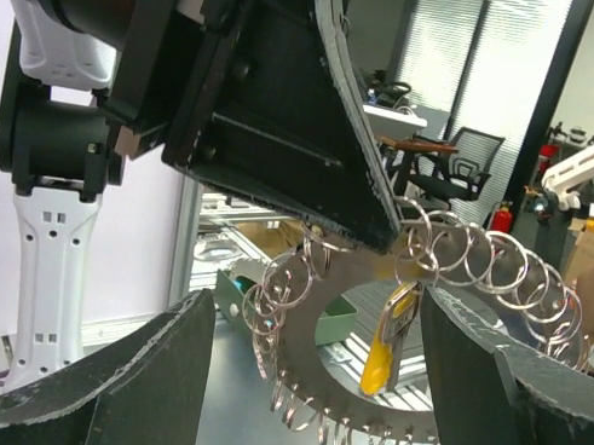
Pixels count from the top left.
1. the camera and point column 541, row 27 less than 10 m apart? (yes/no)
yes
2. the camera and point column 559, row 65 less than 7.8 m apart? (yes/no)
yes
3. the camera and point column 473, row 145 less than 3 m apart? (yes/no)
no
4. the camera and point column 269, row 328 less than 0.6 m apart? (yes/no)
yes
